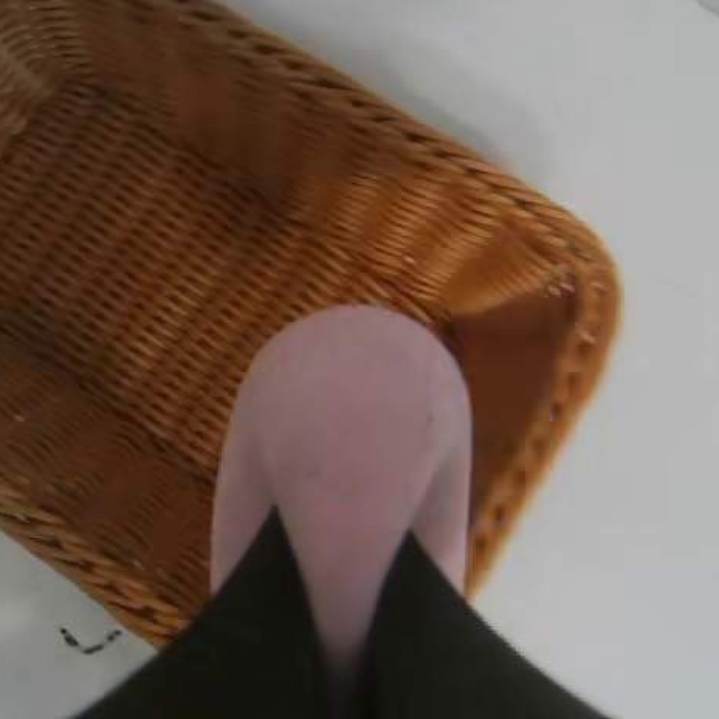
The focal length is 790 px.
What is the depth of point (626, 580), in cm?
33.9
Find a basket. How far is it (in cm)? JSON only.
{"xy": [98, 185], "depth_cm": 35.2}
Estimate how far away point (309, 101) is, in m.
0.281
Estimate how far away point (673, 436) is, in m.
0.349
